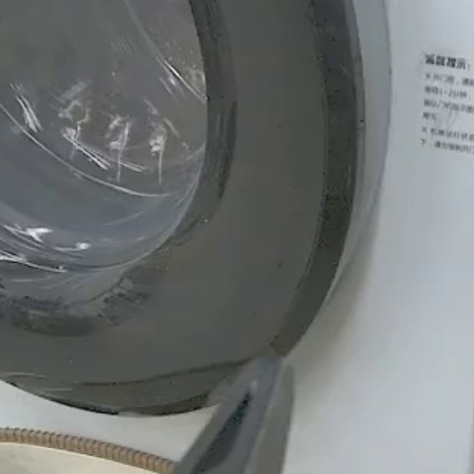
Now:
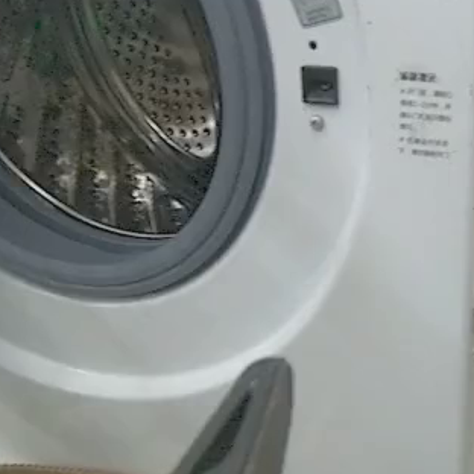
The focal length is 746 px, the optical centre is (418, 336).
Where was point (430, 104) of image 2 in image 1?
[458, 92]
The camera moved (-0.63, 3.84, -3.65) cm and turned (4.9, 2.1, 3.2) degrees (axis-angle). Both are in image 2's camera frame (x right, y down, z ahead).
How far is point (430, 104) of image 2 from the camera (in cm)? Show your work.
Same point in image 1: (458, 92)
Lens distortion: small
Without the rotation = (458, 92) rotated by (-4.9, -2.1, -3.2) degrees = (418, 160)
Parallax in y = 160 - 104 = 56 px
Pixels from centre = 160 - 336 = -176 px
Depth = (focal length * move down - pixels from centre * move ahead) / parallax = (746 * 3.84 - (-176) * (-3.65)) / 56 = (2864.64 - 642.4) / 56 = 2222.24 / 56 = 39.7 cm
